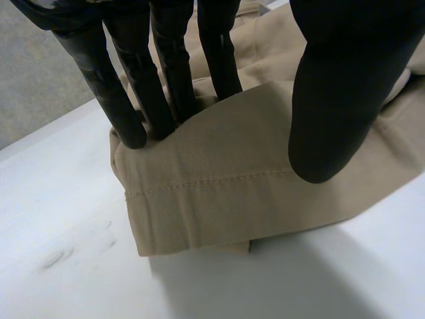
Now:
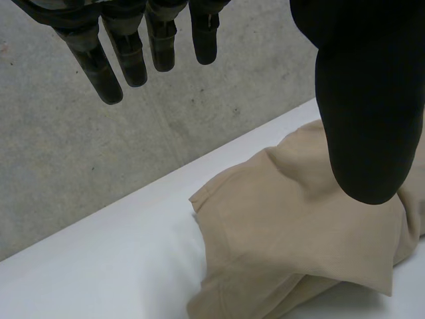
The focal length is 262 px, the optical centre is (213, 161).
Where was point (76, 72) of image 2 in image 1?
out of view
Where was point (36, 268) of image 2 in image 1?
[52, 139]
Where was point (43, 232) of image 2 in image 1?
[52, 114]
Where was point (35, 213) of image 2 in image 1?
[41, 96]
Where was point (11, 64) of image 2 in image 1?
out of view
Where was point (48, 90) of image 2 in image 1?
out of view
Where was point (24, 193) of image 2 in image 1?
[26, 74]
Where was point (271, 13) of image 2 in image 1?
out of view
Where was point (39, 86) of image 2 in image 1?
out of view
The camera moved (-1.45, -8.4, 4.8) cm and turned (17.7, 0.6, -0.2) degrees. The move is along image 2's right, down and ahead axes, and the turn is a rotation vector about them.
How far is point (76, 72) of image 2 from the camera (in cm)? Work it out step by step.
Match in image 1: out of view, so can't triangulate
Depth by eye ~ 59.9 cm
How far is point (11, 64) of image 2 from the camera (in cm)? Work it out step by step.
Match in image 1: out of view, so can't triangulate
Depth by eye ~ 54.9 cm
